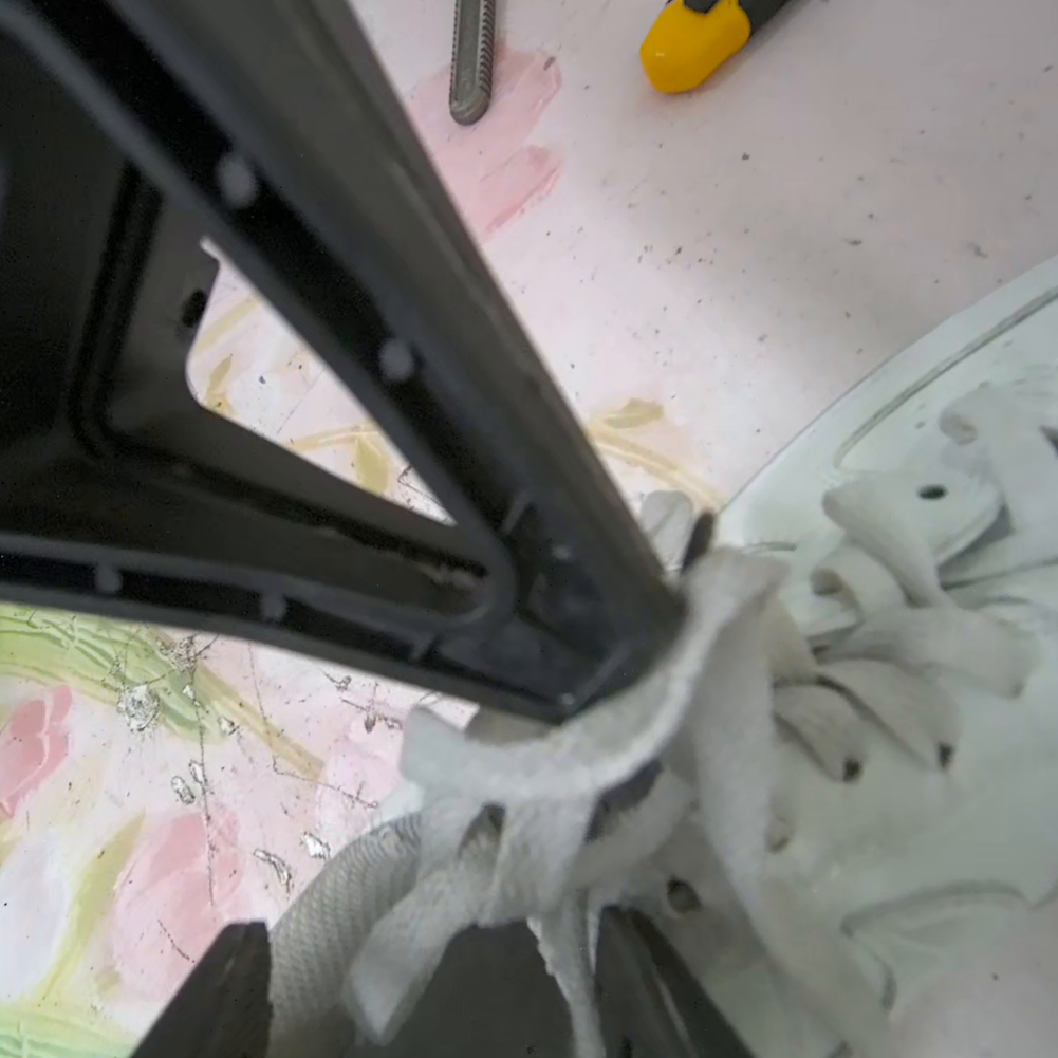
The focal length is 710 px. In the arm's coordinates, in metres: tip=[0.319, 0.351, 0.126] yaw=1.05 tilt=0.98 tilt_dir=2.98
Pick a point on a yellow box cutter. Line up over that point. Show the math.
Yellow box cutter: at (728, 13)
Where the gripper would land: (628, 927)
Offset right in the image ≈ 0.069 m
Offset up in the image ≈ 0.259 m
Image right, in the arm's axes = (cos(yaw), sin(yaw)) = (cos(1.05), sin(1.05)) = (0.498, 0.867)
Image up, in the arm's axes = (-sin(yaw), cos(yaw)) = (-0.867, 0.498)
Move = offset right × image right + offset up × image up = 0.069 × (0.498, 0.867) + 0.259 × (-0.867, 0.498) = (-0.190, 0.189) m
New position = tip + move = (0.319, 0.351) + (-0.190, 0.189) = (0.129, 0.540) m
Length of the move = √((-0.190)² + 0.189²) = 0.268 m
Lined up already (within 0.02 m)? 0.268 ≥ 0.02, so no
